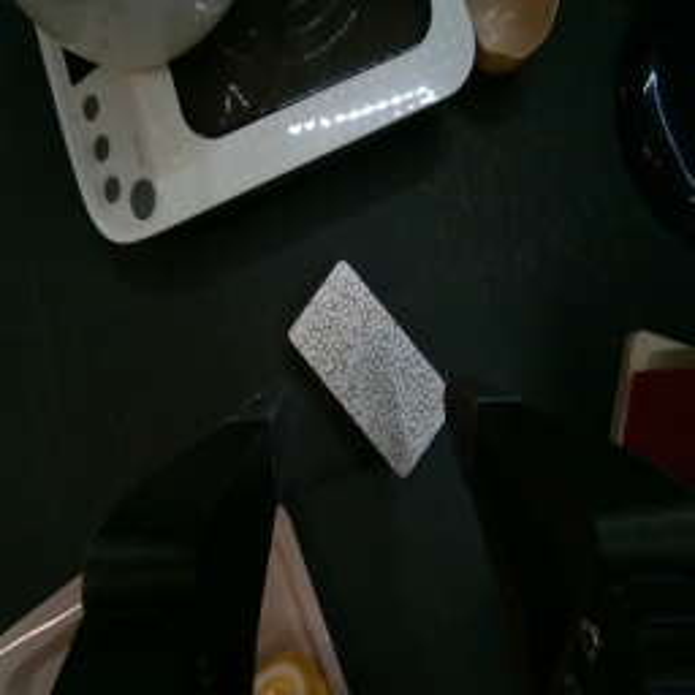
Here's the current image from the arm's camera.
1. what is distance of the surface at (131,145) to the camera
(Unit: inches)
About 7.4 in
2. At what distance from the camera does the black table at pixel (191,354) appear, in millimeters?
About 213 mm
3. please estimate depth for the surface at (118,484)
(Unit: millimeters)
About 208 mm
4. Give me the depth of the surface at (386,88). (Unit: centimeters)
About 19.1 cm
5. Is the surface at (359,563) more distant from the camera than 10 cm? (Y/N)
Y
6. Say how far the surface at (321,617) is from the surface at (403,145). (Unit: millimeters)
About 180 mm
